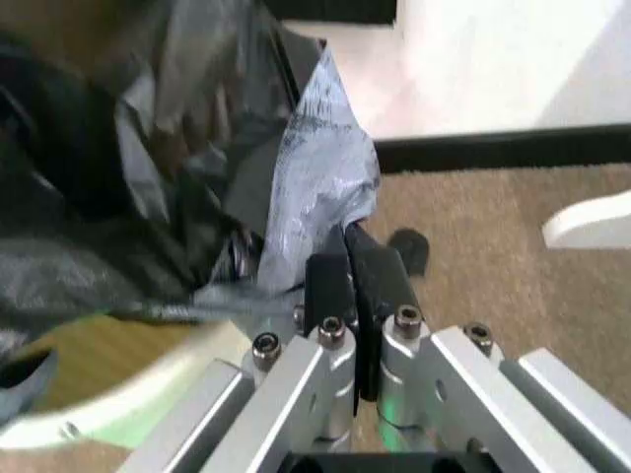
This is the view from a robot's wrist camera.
how far away is the spot at (x=299, y=177) from the camera in this shot
Answer in centimeters. Roughly is fine.
=> Roughly 14 centimetres.
I want to know how far the spot at (x=359, y=46) is from the spot at (x=416, y=106). Answer in centimeters. Roughly is fine.
=> Roughly 11 centimetres.
How much further from the lens than the spot at (x=295, y=385) is the spot at (x=359, y=46) (centimeters)? Roughly is fine.
=> Roughly 34 centimetres.
How far is the spot at (x=397, y=200) from me, looking through this camera (centimeters)? Roughly is fine.
=> Roughly 51 centimetres.
How far from the camera would you say the spot at (x=602, y=100) is (centimeters)? Roughly is fine.
=> Roughly 41 centimetres.
Estimate depth: the spot at (x=448, y=196). Answer in centimeters. Roughly is fine.
=> Roughly 49 centimetres.
Compute the norm of the vector from the spot at (x=602, y=100) to the spot at (x=397, y=200). Answer in centimeters. Roughly is fine.
=> Roughly 28 centimetres.
